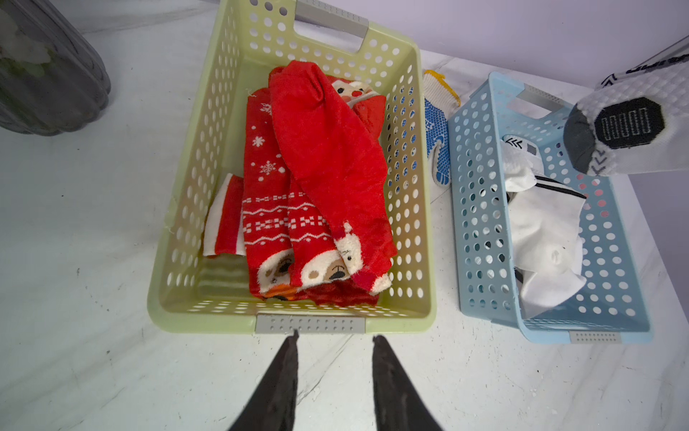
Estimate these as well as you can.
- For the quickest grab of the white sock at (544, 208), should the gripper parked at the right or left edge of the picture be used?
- Right.
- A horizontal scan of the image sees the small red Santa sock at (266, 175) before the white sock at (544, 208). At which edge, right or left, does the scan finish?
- Right.
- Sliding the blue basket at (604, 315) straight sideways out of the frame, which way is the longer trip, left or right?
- Left.
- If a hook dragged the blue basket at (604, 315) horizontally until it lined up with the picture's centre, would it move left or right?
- Left.
